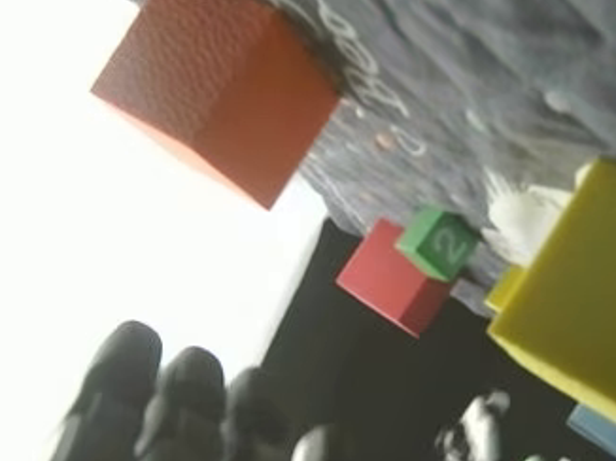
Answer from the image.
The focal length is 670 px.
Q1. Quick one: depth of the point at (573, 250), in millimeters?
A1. Approximately 146 millimeters.

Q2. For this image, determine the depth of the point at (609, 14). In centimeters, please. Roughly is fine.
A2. Around 11 centimeters.

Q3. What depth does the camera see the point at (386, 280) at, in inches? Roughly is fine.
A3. It's about 19 inches away.

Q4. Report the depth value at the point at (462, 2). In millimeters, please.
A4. The point at (462, 2) sits about 134 millimeters away.

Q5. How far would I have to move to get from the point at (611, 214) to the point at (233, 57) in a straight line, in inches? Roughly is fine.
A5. That's roughly 5 inches.

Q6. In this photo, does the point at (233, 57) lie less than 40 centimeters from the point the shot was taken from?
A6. Yes

